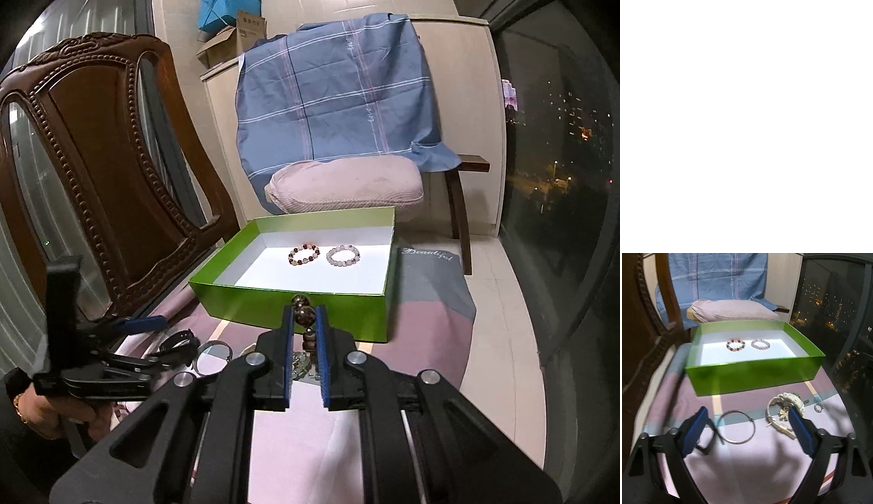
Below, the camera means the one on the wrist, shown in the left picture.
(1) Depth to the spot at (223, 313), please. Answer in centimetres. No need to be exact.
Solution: It's about 33 centimetres away.
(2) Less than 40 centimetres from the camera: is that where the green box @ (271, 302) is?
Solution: Yes.
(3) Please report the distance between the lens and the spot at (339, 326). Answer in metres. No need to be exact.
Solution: Around 0.25 metres.
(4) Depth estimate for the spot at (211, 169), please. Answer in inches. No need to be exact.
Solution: Estimated at 17 inches.
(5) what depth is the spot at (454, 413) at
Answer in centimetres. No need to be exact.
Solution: Somewhere near 5 centimetres.
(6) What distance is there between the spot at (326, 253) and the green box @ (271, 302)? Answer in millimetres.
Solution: My estimate is 183 millimetres.
